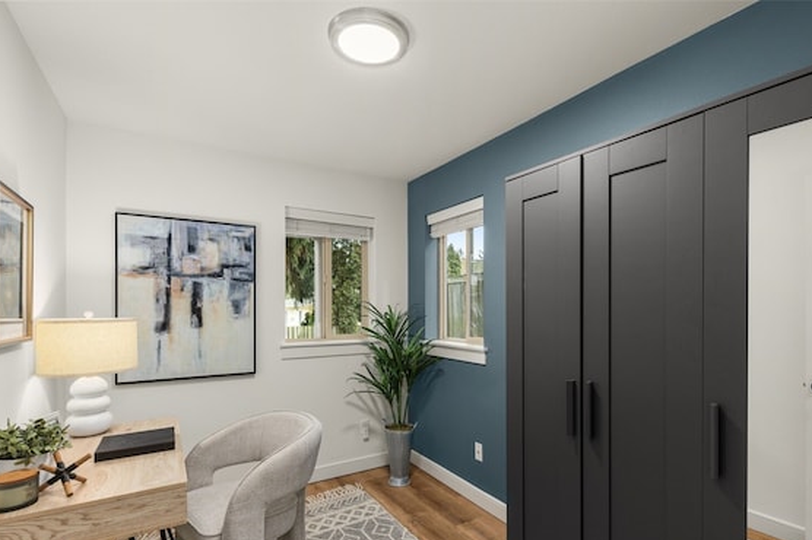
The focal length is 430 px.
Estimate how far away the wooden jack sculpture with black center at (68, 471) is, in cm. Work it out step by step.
Edges: (39, 491), (91, 454)
True span ≈ 21.6 cm
Span in the image = √((91 - 39)² + (491 - 454)²) = 64 px
Distance = focal length · true span / span in the image = 430 · 21.6 / 64 = 145.1 cm
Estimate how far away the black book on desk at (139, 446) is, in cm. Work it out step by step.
Edges: (94, 451), (175, 438)
True span ≈ 35.9 cm
Span in the image = √((175 - 94)² + (451 - 438)²) = 82 px
Distance = focal length · true span / span in the image = 430 · 35.9 / 82 = 188.3 cm
